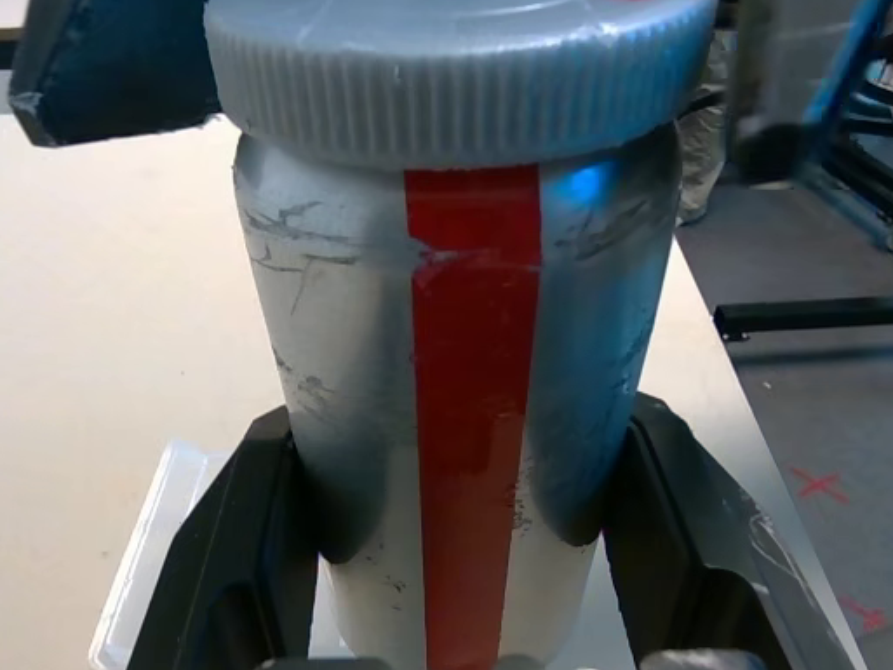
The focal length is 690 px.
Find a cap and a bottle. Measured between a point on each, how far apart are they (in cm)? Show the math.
Cap: at (463, 72), depth ≈ 6.1 cm
Bottle: at (456, 348), depth ≈ 8.1 cm
Difference in the image plane ≈ 2.4 cm
Depth difference = 8.1 - 6.1 = 2.0 cm
Distance = √(difference in the image plane² + depth difference²) = √(2.4² + 2.0²) = 3.1 cm
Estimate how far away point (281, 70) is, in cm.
6.6
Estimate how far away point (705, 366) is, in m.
0.335
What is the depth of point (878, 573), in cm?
103.1
